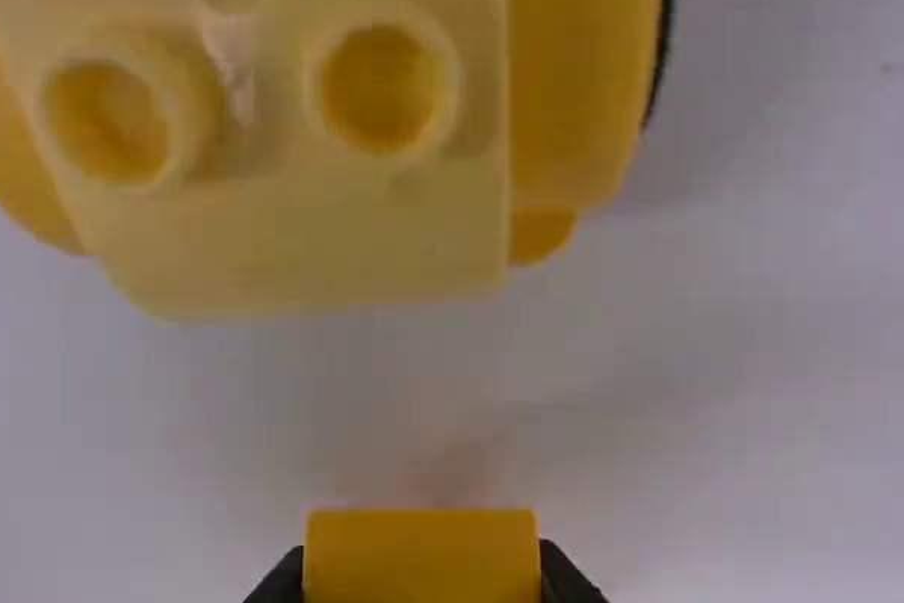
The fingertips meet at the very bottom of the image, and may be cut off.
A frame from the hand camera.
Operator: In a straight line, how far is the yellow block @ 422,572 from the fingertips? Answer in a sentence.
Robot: The straight-line distance between the gripper tips and the yellow block @ 422,572 is 1.8 centimeters.
